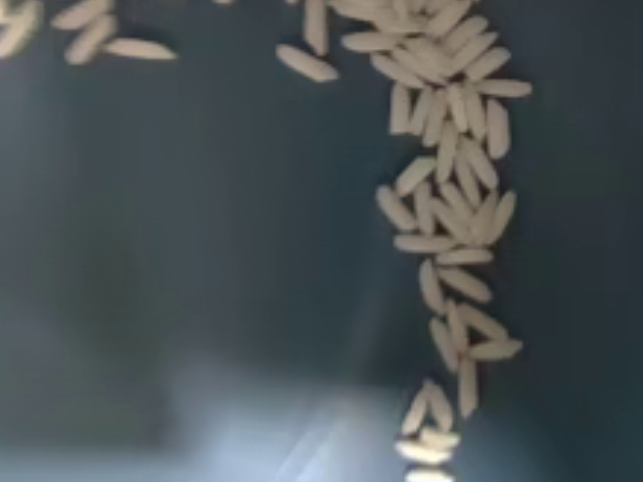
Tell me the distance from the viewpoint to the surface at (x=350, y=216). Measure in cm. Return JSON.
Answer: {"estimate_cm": 10.5}
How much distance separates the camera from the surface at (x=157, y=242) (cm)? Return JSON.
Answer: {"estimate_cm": 10.9}
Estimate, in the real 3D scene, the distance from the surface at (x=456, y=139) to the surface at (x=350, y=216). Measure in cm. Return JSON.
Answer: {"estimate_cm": 1.5}
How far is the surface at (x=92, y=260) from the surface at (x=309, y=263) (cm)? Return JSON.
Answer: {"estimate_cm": 2.4}
